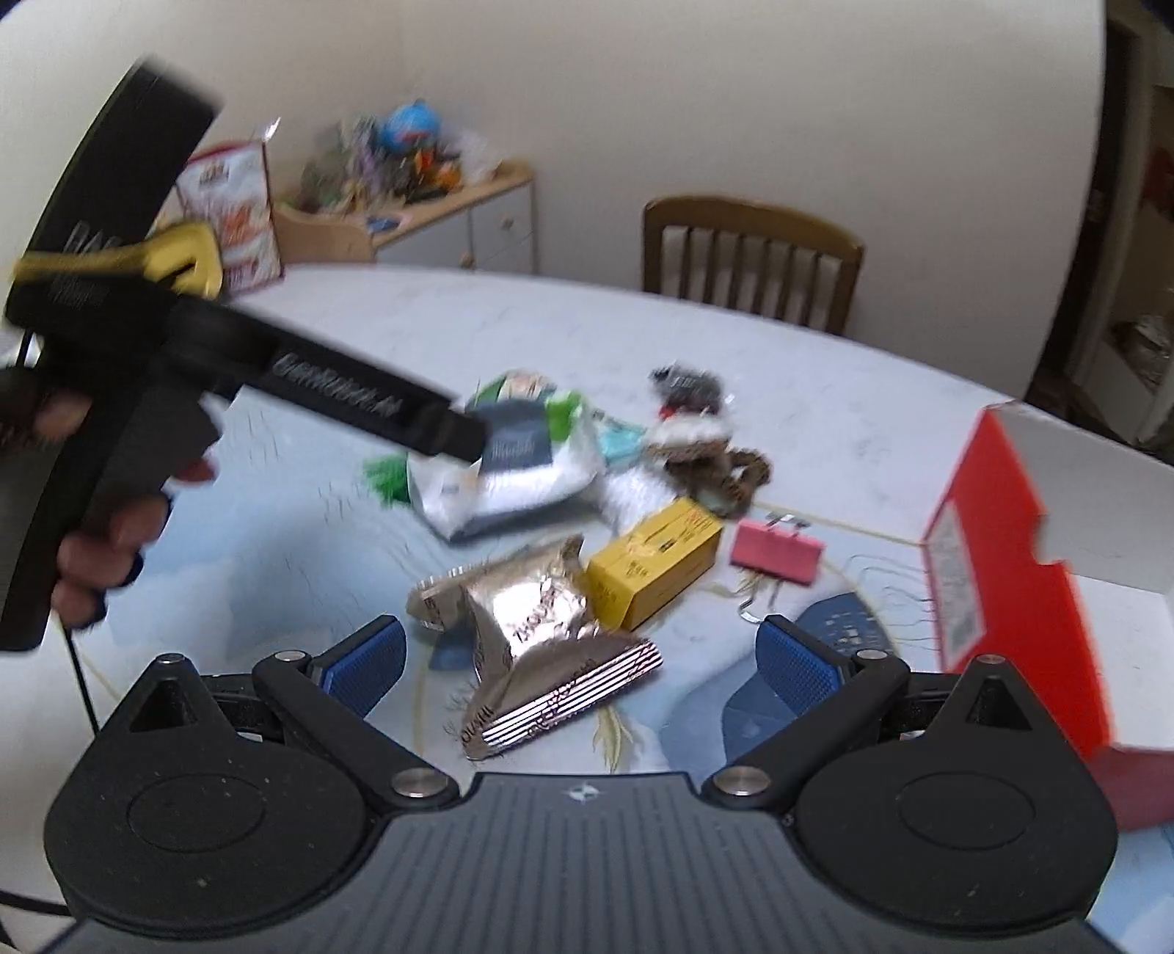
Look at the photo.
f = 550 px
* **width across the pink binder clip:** 3.0 cm
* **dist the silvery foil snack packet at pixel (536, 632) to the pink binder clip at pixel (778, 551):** 14.3 cm
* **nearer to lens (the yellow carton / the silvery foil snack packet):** The silvery foil snack packet
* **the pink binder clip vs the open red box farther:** The pink binder clip
